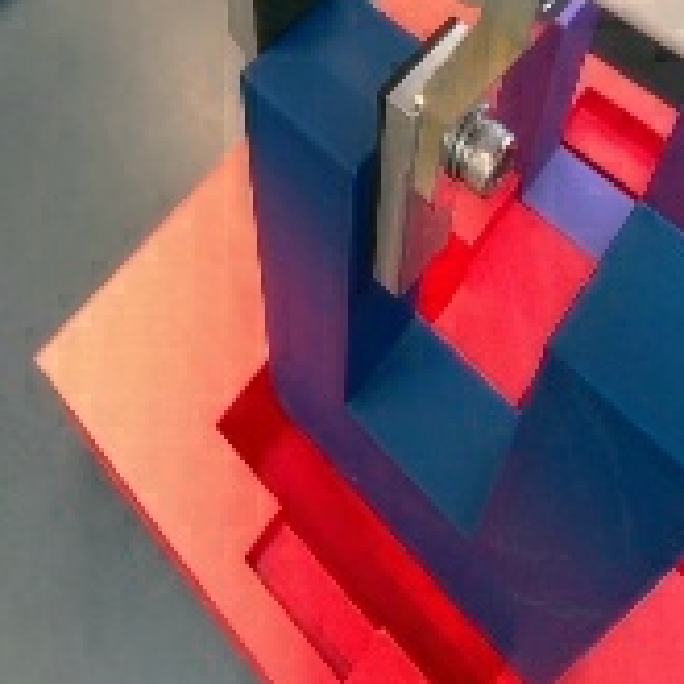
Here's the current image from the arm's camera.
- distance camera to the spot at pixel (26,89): 34.9 centimeters
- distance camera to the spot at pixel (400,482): 17.9 centimeters
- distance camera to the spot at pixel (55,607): 24.3 centimeters
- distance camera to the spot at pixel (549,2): 10.0 centimeters
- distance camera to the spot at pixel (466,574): 17.6 centimeters
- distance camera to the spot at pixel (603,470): 11.2 centimeters
